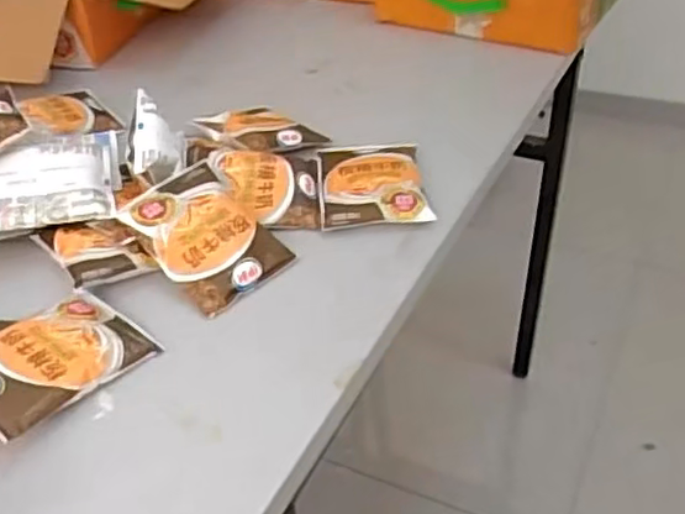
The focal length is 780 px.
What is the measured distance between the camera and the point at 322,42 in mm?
1058

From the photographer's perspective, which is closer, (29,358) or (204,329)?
(29,358)

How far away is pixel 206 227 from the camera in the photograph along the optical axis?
651mm

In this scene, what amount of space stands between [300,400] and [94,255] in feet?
0.734

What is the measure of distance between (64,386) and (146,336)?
7.5cm

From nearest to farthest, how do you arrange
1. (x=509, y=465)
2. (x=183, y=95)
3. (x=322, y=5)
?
(x=183, y=95) < (x=322, y=5) < (x=509, y=465)

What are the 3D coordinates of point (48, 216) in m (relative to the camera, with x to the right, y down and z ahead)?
(-0.250, -0.034, 0.660)

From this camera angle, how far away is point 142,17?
1.138 m

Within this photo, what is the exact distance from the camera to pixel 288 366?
0.581 m

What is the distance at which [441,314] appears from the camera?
5.862 ft

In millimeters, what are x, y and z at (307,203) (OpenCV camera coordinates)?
(-32, -50, 721)

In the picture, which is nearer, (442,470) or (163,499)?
(163,499)

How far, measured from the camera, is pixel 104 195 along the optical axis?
691 millimetres

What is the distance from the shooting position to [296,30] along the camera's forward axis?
1.094m

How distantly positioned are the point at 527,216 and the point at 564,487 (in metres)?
0.547

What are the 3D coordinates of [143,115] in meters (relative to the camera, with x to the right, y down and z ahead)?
(-0.181, -0.129, 0.710)

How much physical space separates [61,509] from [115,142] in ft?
1.333

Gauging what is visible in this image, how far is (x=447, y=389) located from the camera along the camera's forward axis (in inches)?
71.53

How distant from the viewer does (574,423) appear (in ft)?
5.097

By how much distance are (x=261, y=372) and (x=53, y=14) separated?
61.5 cm

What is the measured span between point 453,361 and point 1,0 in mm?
1199

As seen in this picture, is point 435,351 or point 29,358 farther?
point 435,351

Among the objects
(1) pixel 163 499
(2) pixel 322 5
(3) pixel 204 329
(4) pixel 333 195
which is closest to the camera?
(1) pixel 163 499
